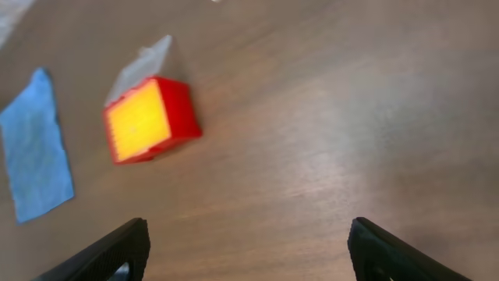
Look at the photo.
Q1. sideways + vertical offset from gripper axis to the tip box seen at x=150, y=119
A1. left by 13.0 cm; down by 5.5 cm

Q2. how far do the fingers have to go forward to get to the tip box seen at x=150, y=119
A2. roughly 22.4 cm

